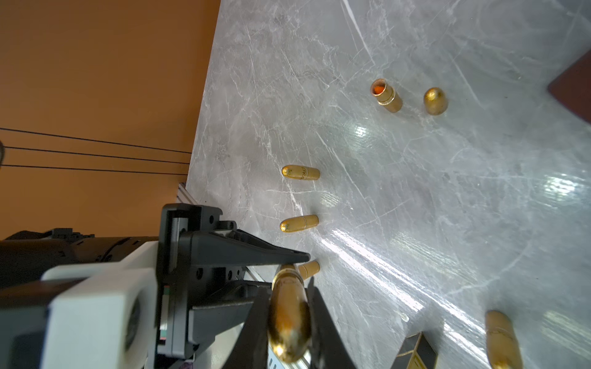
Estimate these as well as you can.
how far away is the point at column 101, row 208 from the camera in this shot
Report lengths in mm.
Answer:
572mm
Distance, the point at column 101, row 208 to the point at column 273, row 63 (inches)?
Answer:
23.3in
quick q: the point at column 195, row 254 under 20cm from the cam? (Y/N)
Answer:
Y
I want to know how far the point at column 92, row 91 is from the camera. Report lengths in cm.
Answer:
48.1cm
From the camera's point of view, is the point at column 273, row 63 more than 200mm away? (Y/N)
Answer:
Y
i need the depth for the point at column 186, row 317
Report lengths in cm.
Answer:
12.9cm
